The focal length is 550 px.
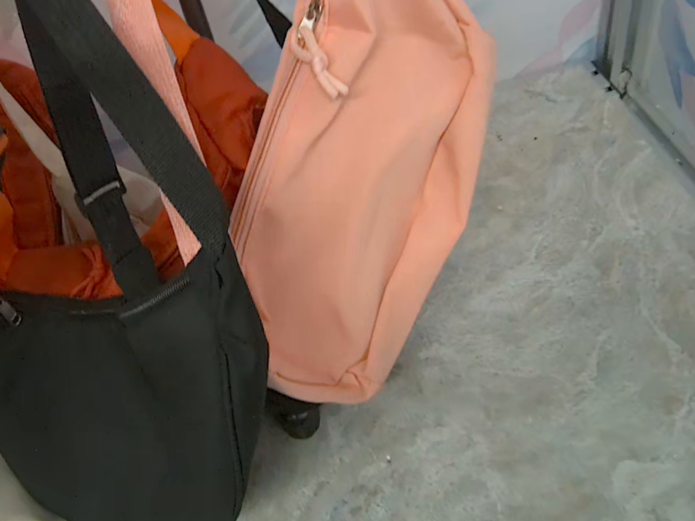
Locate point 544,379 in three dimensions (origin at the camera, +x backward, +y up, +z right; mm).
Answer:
(-437, -78, 133)

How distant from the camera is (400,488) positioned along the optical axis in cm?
40.1

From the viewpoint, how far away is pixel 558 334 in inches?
18.01

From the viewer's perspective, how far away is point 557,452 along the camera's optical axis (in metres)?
0.404

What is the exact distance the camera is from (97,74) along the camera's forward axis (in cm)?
23.6

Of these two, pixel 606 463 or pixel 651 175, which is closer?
pixel 606 463

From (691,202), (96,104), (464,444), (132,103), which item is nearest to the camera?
(132,103)

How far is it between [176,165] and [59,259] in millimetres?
234

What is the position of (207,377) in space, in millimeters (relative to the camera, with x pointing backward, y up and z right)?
(-311, -63, -83)

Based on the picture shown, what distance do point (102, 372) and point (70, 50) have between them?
186mm

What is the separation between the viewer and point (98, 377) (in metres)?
0.327

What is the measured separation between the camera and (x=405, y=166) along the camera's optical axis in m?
0.364

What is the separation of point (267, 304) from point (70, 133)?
164 mm

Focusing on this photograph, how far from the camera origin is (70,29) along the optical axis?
0.765ft

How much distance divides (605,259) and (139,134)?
0.388m

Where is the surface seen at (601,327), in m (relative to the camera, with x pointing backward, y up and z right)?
(-0.457, -0.045, 0.177)

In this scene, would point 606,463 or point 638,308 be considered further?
point 638,308

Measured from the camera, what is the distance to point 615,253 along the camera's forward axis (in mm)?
495

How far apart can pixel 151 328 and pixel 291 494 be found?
0.178 meters

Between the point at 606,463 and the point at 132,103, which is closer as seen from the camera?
the point at 132,103

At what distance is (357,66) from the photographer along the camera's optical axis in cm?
33.5

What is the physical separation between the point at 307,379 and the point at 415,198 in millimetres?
133

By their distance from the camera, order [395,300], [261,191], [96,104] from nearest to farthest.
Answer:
[96,104] → [261,191] → [395,300]
